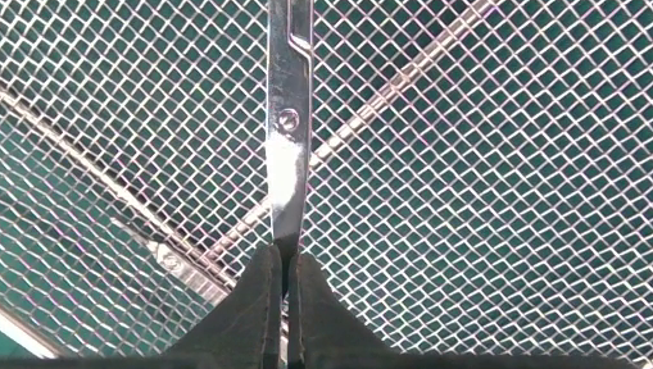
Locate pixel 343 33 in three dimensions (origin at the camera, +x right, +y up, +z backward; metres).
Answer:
(0.005, 0.048, -0.178)

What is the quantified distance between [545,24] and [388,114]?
55 mm

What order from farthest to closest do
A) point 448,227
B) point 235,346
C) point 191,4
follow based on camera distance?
point 448,227, point 191,4, point 235,346

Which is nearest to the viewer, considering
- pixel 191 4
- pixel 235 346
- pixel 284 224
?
pixel 235 346

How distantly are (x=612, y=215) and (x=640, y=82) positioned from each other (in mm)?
46

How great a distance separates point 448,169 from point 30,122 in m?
0.157

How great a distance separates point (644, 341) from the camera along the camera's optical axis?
0.709 ft

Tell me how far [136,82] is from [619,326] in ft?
0.657

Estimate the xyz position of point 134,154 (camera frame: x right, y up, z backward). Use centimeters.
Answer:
(-7.3, 1.1, -20.6)

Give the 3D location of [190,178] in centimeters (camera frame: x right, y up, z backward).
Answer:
(-5.1, 0.2, -20.6)

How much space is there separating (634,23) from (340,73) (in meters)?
0.088

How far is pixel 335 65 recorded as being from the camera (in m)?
0.183

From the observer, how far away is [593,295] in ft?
0.687

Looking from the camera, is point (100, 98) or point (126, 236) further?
point (126, 236)

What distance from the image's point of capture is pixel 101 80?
7.65 inches

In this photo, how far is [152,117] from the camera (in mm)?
197

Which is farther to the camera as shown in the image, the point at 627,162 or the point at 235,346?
the point at 627,162

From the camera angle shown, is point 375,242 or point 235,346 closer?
point 235,346

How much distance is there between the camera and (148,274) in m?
0.222

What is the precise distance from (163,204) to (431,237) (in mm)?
103

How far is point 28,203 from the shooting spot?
216mm

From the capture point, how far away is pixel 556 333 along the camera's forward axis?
0.218 metres

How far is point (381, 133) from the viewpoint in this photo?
0.192m
